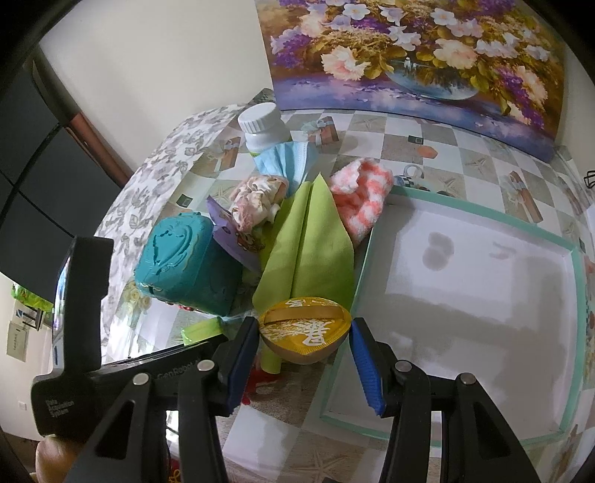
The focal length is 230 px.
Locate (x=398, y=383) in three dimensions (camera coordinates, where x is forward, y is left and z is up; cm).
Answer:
(7.0, -3.5, -4.4)

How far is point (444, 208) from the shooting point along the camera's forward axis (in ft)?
0.689

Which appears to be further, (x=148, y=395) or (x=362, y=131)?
(x=362, y=131)

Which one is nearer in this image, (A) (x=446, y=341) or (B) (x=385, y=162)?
(A) (x=446, y=341)

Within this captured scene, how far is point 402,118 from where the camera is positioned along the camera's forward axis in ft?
1.043

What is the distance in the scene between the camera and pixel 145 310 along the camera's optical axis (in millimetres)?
252

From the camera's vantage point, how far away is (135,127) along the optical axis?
69.1 centimetres

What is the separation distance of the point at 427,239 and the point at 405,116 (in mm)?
270

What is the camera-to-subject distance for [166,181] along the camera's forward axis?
39.3 cm

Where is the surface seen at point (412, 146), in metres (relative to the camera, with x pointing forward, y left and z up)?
(0.279, -0.166, 0.170)

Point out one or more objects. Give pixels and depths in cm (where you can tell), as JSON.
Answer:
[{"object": "yellow pouch", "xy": [303, 331], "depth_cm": 11.6}, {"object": "flower painting", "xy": [409, 56]}, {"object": "white tray", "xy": [465, 297], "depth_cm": 17.7}]

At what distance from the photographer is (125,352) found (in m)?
0.233

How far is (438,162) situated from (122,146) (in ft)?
4.602

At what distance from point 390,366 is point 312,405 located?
0.433 ft

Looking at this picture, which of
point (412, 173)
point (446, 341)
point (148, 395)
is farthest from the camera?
point (412, 173)

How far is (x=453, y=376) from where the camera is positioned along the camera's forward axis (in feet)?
0.493

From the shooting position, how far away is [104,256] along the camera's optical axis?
0.096m

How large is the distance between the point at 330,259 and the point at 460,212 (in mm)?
162
